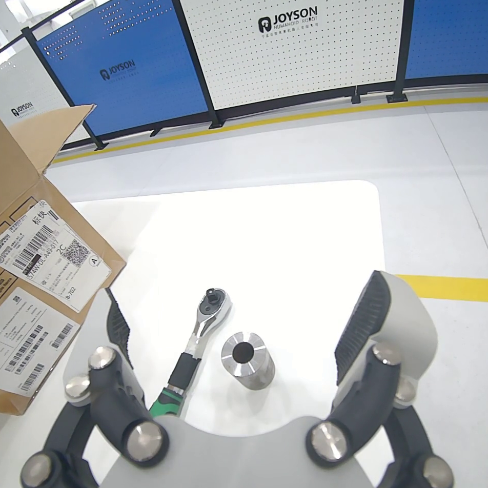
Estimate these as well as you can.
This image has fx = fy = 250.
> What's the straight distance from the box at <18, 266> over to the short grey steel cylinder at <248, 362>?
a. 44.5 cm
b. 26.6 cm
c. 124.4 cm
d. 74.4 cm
b.
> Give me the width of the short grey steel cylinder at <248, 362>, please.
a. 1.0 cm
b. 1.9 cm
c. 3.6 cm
c.
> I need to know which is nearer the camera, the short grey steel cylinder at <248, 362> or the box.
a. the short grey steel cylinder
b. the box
a.
